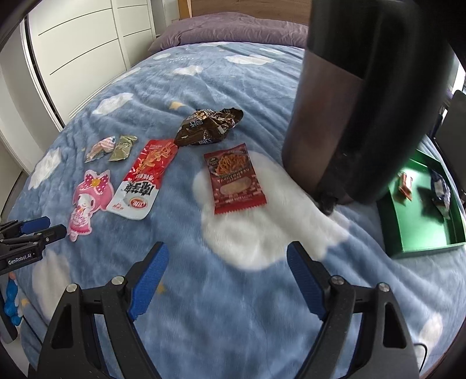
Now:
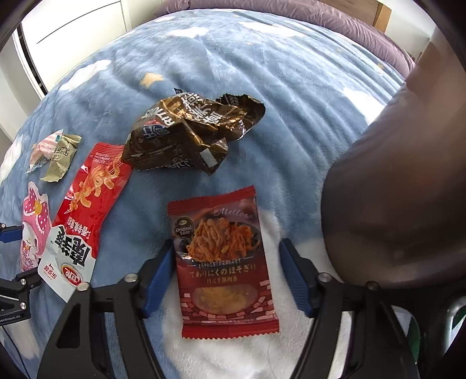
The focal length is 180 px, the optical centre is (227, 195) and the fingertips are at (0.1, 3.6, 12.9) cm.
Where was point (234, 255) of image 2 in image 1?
[238, 167]
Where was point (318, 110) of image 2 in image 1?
[277, 111]
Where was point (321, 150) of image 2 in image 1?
[278, 131]
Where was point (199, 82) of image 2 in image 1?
[207, 105]
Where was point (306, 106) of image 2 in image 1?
[269, 110]
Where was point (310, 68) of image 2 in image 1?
[274, 87]
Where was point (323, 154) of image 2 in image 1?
[280, 132]
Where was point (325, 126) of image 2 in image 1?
[281, 119]
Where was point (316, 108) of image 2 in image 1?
[275, 111]
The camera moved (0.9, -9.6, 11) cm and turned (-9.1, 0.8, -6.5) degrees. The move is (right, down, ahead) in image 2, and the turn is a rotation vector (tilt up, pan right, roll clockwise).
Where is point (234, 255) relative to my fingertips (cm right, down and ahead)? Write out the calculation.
Same point in image 1: (238, 167)
Lens distortion: small
With the camera's turn undone = (238, 167) rotated by (9.1, -0.8, 6.5) degrees = (241, 138)
Shift in y = 138 - 255 = -117 px
Pixels from centre = 138 - 195 = -57 px
Depth = (focal length * move down - pixels from centre * move ahead) / shift = (180 * (-9.6) - (-57) * 11) / (-117) = (-1728 - (-627)) / (-117) = -1101 / (-117) = 9.4 cm
Right of the camera ≈ 0.4 cm
Down from the camera ≈ 3.3 cm
From the fingertips = (right, down, depth) - fingertips = (0.4, 3.3, 9.4) - (0.1, 3.6, 12.9) = (0.3, -0.3, -3.5) cm
Between the fingers? maybe
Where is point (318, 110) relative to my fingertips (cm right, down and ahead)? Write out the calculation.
Same point in image 1: (277, 111)
Lens distortion: significant, but it mostly cancels in the depth
With the camera's turn undone = (277, 111) rotated by (9.1, -0.8, 6.5) degrees = (290, 81)
Shift in y = 81 - 110 = -29 px
Pixels from centre = 81 - 195 = -114 px
Depth = (focal length * move down - pixels from centre * move ahead) / shift = (180 * (-9.6) - (-114) * 11) / (-29) = (-1728 - (-1254)) / (-29) = -474 / (-29) = 16.3 cm
Right of the camera ≈ 10.0 cm
Down from the camera ≈ -9.3 cm
From the fingertips = (right, down, depth) - fingertips = (10.0, -9.3, 16.3) - (0.1, 3.6, 12.9) = (9.9, -12.9, 3.4) cm
Between the fingers? no
